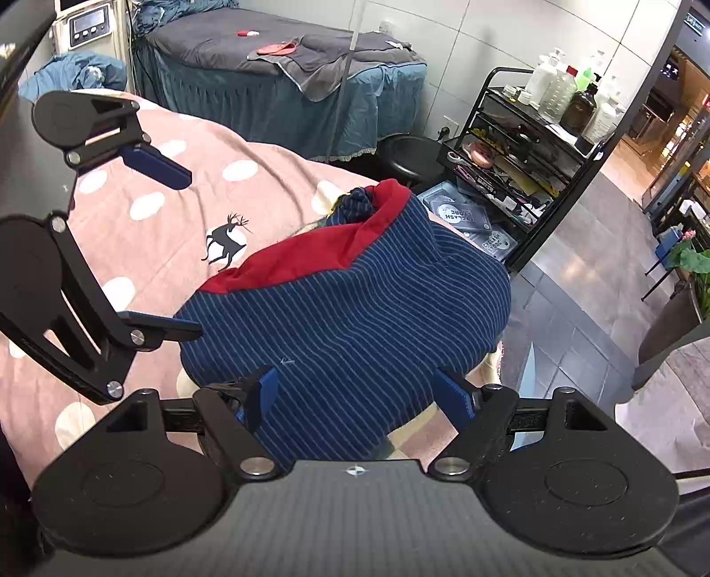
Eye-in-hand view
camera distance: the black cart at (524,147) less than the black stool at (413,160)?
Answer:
yes
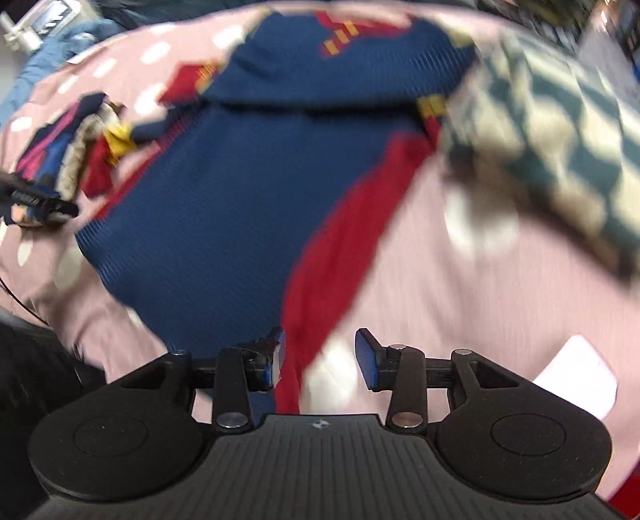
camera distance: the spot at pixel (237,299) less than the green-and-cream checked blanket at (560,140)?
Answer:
no
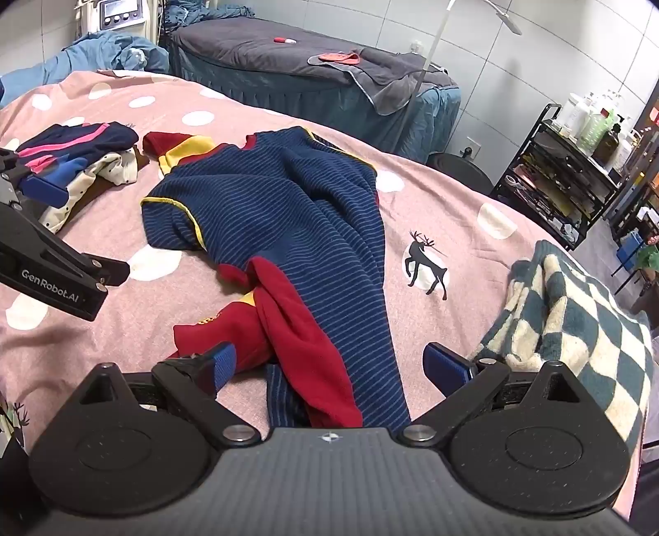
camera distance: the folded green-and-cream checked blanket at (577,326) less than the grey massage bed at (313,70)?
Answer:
yes
